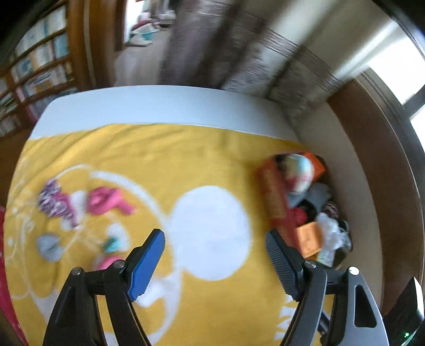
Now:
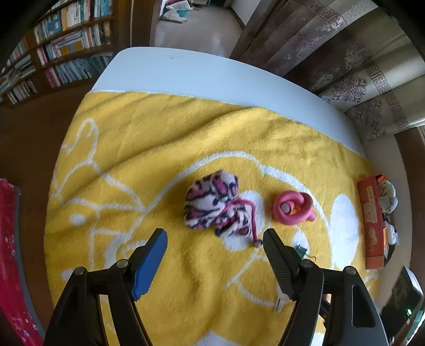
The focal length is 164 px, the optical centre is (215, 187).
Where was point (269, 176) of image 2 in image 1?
[96, 178]
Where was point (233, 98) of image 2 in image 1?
[95, 124]
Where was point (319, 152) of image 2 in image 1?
[171, 147]
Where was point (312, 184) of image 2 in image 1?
[147, 179]
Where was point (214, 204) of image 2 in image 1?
[44, 196]
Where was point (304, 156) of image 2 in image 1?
[142, 155]
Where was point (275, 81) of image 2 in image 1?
[151, 92]
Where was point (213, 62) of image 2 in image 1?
[99, 96]
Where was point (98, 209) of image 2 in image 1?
[21, 205]
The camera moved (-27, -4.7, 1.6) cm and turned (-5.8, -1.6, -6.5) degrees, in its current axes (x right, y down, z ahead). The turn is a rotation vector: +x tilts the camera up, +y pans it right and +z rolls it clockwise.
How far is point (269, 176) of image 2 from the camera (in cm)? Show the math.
Match in image 1: (96, 178)
Lens distortion: too large to triangulate
Depth ≈ 21.6 cm
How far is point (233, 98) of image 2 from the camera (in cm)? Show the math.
Match in image 1: (95, 124)
Lens distortion: too large to triangulate
Depth ≈ 24.4 cm
